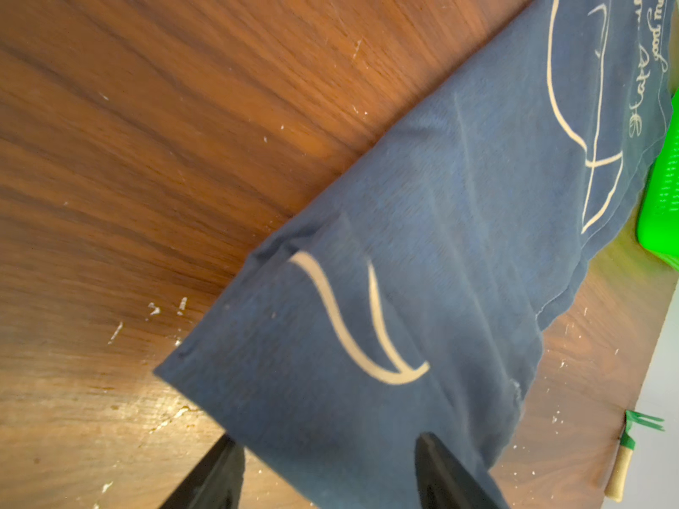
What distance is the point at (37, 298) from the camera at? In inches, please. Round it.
Approx. 4 inches.
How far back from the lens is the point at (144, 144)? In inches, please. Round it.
Approx. 4 inches.
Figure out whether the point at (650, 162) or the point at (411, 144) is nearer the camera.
The point at (411, 144).
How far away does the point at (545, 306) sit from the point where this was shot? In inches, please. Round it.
Approx. 11 inches.
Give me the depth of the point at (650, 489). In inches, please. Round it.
Approx. 21 inches.
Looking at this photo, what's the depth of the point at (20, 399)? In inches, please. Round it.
Approx. 4 inches.
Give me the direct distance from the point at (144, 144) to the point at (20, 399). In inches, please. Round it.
Approx. 4 inches.
